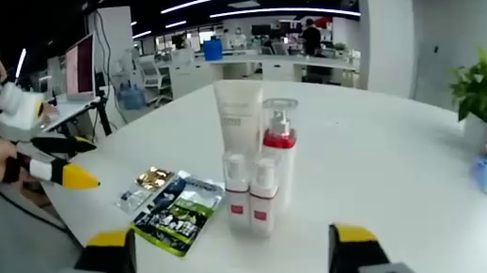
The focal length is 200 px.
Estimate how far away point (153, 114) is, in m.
0.751
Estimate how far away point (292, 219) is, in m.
0.261
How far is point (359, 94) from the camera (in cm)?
83.7
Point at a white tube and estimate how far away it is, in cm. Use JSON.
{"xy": [238, 96], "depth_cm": 22.3}
